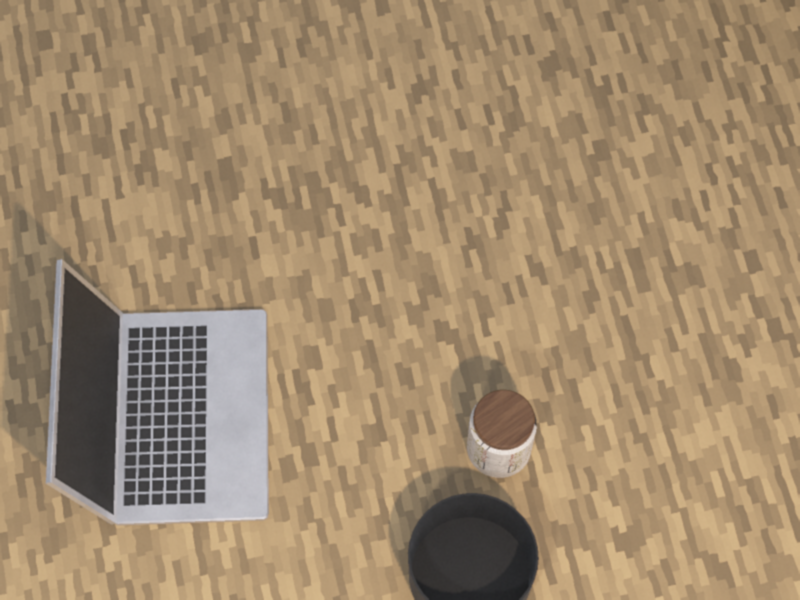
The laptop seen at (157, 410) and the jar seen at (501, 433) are 0.49 m apart.
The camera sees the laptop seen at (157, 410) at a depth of 2.42 m.
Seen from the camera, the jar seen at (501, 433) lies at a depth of 2.29 m.
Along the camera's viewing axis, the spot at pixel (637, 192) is 2.58 m out.
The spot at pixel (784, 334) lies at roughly 2.49 m from the camera.
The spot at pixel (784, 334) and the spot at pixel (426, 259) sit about 0.52 m from each other.
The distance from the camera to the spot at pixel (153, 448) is 2.40 m.
